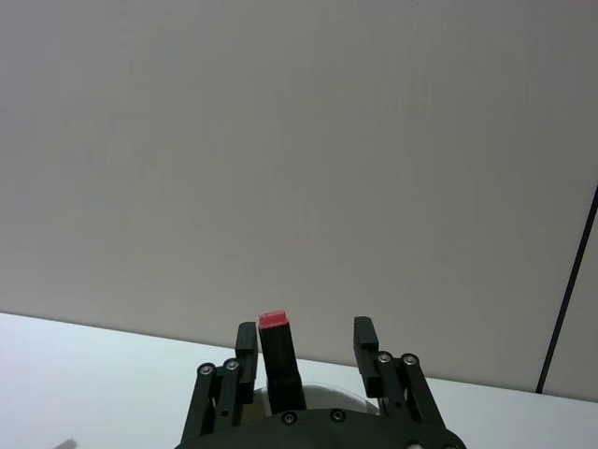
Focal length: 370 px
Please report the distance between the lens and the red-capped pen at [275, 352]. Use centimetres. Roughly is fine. Roughly 16 centimetres.
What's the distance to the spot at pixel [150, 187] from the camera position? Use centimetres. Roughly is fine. Roughly 32 centimetres.
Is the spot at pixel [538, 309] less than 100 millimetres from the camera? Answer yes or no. No.
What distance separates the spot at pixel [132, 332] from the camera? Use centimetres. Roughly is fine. Roughly 39 centimetres.
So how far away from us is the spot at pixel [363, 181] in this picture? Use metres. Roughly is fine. Roughly 0.28 metres.
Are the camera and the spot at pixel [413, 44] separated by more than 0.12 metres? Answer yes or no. Yes.
